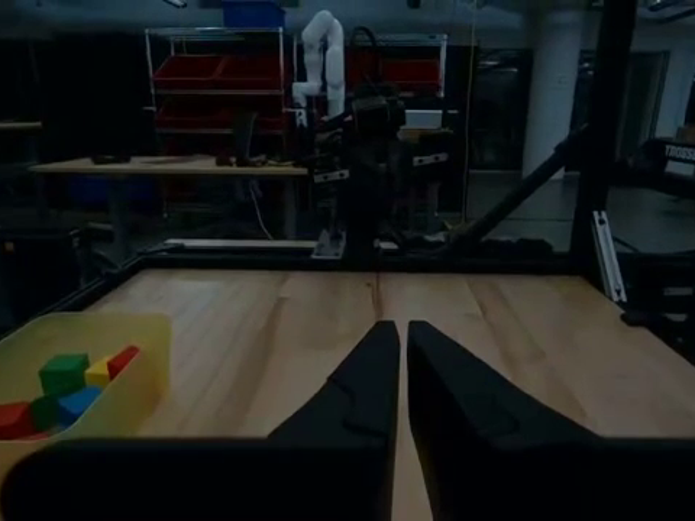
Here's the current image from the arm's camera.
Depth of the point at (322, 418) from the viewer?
~0.062 m.

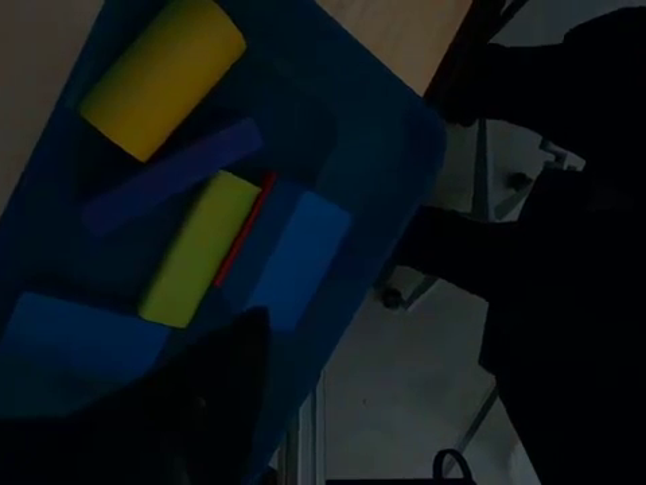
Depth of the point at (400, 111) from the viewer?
~0.175 m.

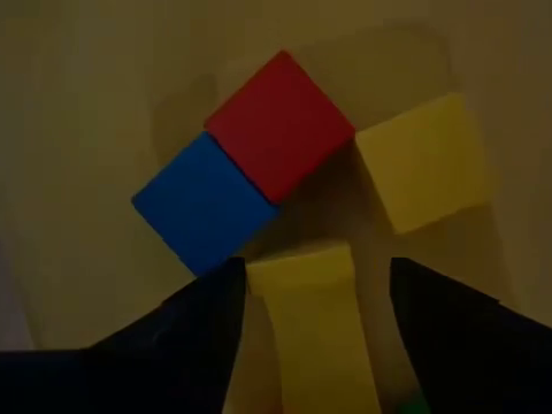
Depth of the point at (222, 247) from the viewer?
~0.103 m.

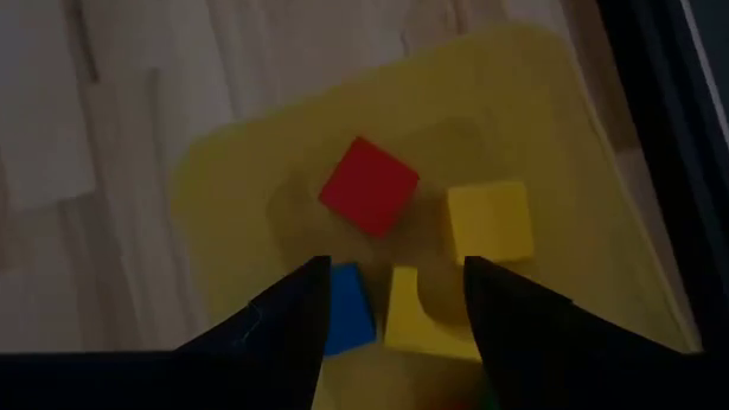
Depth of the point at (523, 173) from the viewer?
~0.176 m.

